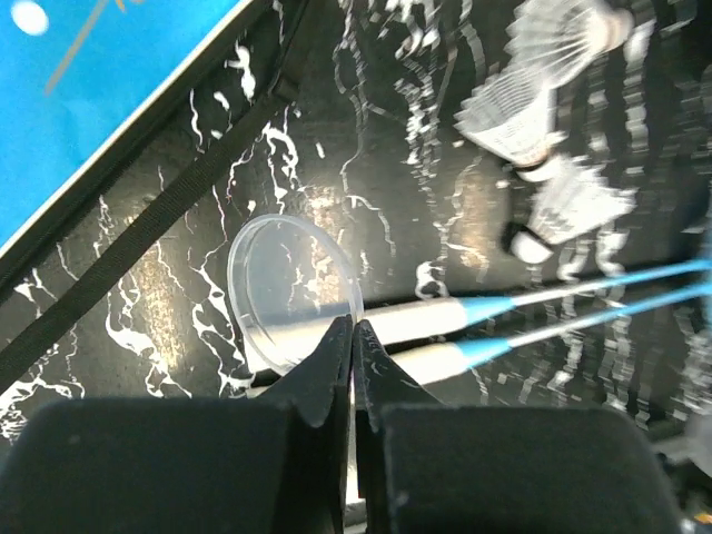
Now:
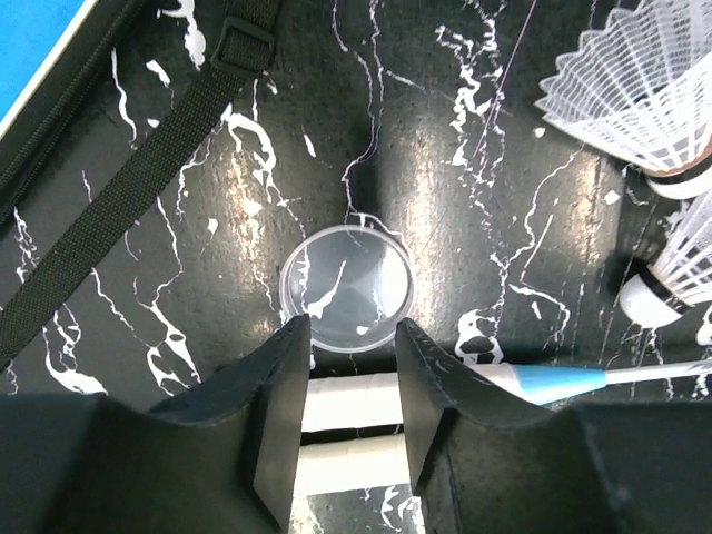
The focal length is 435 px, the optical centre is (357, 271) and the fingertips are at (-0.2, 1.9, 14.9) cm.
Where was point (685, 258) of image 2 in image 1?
[546, 218]
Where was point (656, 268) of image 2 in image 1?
[530, 225]
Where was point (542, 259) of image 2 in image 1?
[465, 225]
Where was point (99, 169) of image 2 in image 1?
[172, 166]
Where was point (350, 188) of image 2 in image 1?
[346, 179]
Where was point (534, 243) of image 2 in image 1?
[459, 214]
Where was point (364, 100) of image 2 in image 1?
[354, 123]
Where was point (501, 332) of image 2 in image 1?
[444, 277]
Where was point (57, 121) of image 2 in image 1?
[150, 131]
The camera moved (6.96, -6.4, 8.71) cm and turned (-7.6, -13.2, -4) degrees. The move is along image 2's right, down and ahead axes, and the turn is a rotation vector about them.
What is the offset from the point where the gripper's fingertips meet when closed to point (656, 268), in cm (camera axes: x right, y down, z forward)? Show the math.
Match in image 1: (530, 225)
Lens distortion: small
Corrected for the turn = (530, 225) rotated by (7.6, 13.2, 4) degrees = (672, 173)
Shift in y = 173 - 268 = -95 px
Pixels from centre = 173 - 271 = -98 px
Depth = (focal length · move down - pixels from centre · move ahead) / shift = (435 · (-6.4) - (-98) · 8.71) / (-95) = (-2784 - (-853.58)) / (-95) = -1930.42 / (-95) = 20.3 cm
Right of the camera ≈ 14.2 cm
Down from the camera ≈ -0.1 cm
From the fingertips = (right, down, depth) - fingertips = (14.2, -0.1, 20.3) - (-0.2, 1.9, 14.9) = (14.4, -2.0, 5.4) cm
Would closing now pinch that exact spot? no
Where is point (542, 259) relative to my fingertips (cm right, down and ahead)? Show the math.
Match in image 1: (465, 225)
Lens distortion: small
Corrected for the turn = (465, 225) rotated by (7.6, 13.2, 4) degrees = (590, 171)
Shift in y = 171 - 259 = -88 px
Pixels from centre = 171 - 271 = -100 px
Depth = (focal length · move down - pixels from centre · move ahead) / shift = (435 · (-6.4) - (-100) · 8.71) / (-88) = (-2784 - (-871)) / (-88) = -1913 / (-88) = 21.7 cm
Right of the camera = (x - centre x) · depth / focal length = (542 - 357) · 21.7 / 435 = 9.2 cm
Down from the camera = (y - centre y) · depth / focal length = (259 - 271) · 21.7 / 435 = -0.6 cm
From the fingertips = (right, down, depth) - fingertips = (9.2, -0.6, 21.7) - (-0.2, 1.9, 14.9) = (9.4, -2.5, 6.8) cm
Would closing now pinch that exact spot? no
